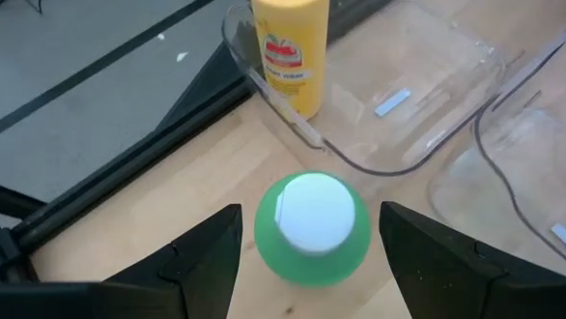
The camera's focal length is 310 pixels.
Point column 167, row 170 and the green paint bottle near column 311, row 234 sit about 22 cm from each other.
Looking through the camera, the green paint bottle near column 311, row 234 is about 10 cm away.
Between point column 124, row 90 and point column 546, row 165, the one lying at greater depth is point column 124, row 90.
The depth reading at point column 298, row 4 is 17 cm.
